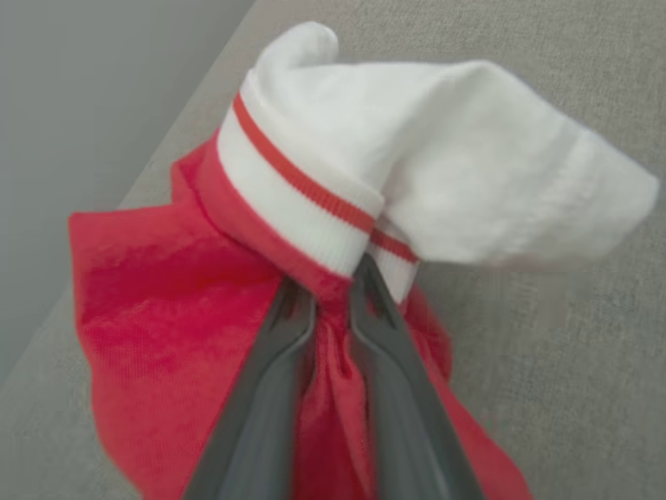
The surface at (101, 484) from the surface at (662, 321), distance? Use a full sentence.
Taking depth into account, the surface at (101, 484) and the surface at (662, 321) are 259 millimetres apart.

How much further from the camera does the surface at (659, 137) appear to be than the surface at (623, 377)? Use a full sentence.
The difference in camera distance, the surface at (659, 137) minus the surface at (623, 377), is 41 millimetres.

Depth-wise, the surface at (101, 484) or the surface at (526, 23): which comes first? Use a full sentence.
Comparing how far the surface at (101, 484) and the surface at (526, 23) are from the camera, the nearer is the surface at (101, 484).

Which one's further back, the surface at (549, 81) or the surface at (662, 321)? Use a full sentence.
Between the surface at (549, 81) and the surface at (662, 321), the more distant from the lens is the surface at (549, 81).

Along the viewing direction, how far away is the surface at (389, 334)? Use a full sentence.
The surface at (389, 334) sits 78 millimetres from the camera.

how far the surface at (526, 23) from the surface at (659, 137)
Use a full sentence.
The estimated distance from the surface at (659, 137) to the surface at (526, 23) is 110 millimetres.

